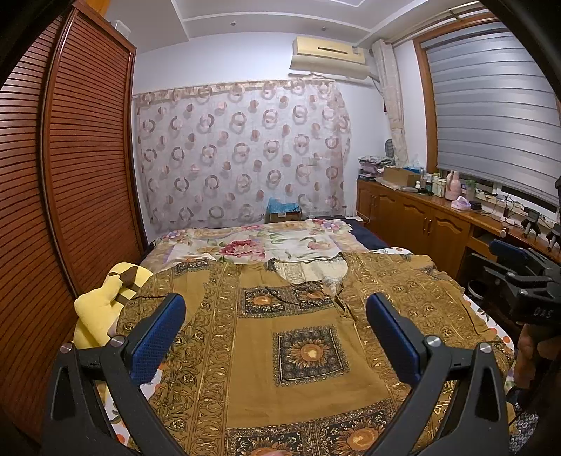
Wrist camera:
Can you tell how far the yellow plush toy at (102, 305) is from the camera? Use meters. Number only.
0.413

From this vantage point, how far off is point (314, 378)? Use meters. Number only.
0.236

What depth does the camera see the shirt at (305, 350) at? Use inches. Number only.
11.1

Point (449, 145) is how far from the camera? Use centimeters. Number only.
134.3

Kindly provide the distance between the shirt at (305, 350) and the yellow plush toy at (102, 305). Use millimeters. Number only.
513

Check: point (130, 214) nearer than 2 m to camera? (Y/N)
Y

